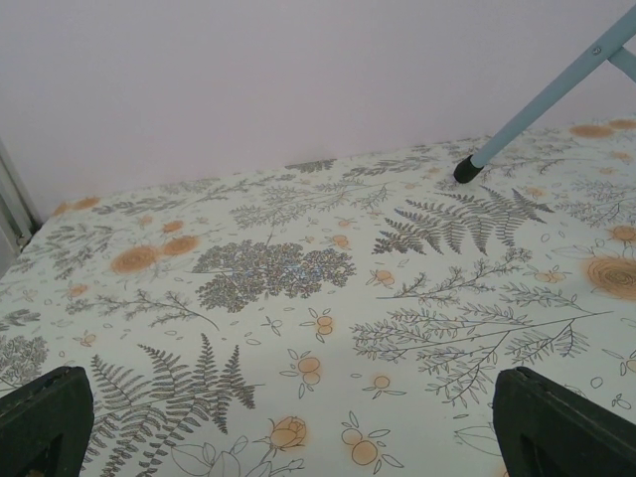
<question>Range to the spot at pixel (22, 395)? Answer in millimetres. Just the number.</question>
<answer>73</answer>
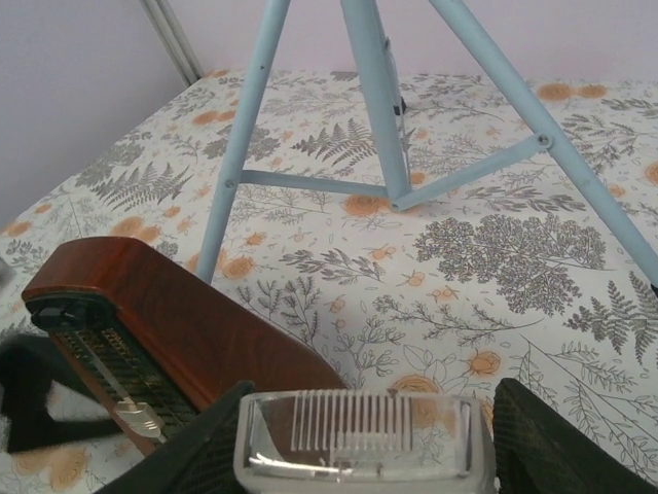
<question>Range to the spot at pixel (86, 246)? Answer in millimetres. Just the number.</question>
<answer>165</answer>
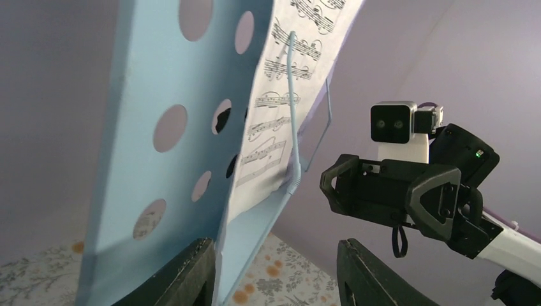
<question>Range to the spot at pixel (308, 289)? Answer in millimetres. Just the number.</question>
<answer>802</answer>
